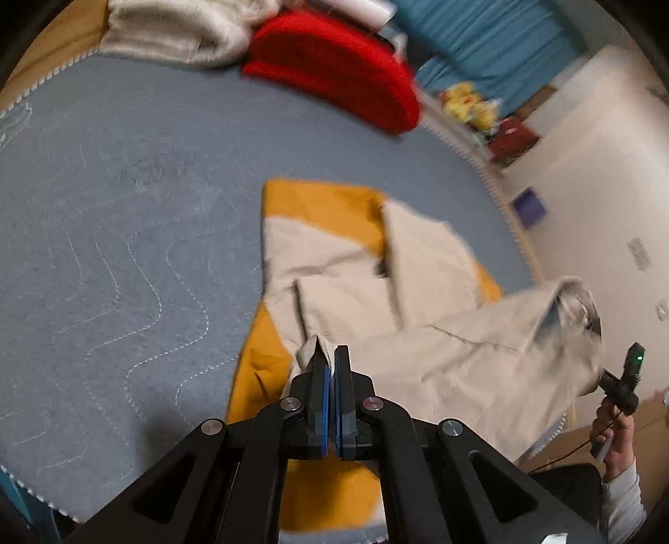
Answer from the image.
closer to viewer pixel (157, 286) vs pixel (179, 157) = pixel (157, 286)
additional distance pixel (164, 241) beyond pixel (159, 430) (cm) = 8.6
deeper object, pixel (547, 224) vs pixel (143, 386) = pixel (547, 224)
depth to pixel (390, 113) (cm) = 64.2
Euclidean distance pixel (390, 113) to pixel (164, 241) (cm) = 70.8
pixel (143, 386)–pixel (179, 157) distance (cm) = 33.0
